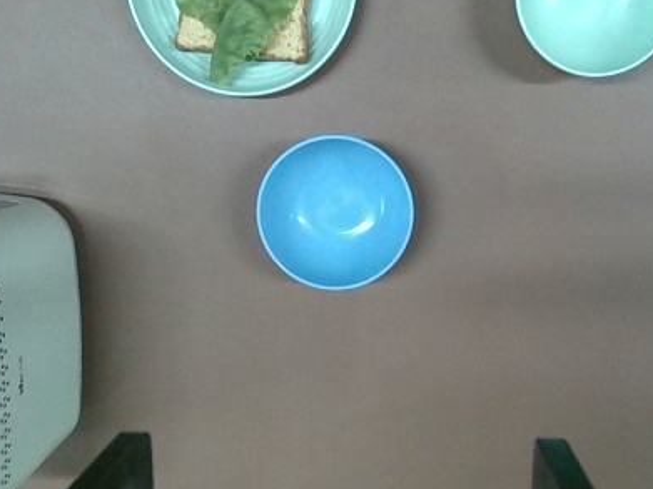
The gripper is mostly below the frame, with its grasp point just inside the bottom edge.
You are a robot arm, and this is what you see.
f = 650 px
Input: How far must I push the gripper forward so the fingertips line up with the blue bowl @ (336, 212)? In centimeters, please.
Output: 44.6 centimeters
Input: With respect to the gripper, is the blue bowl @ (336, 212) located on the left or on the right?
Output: left
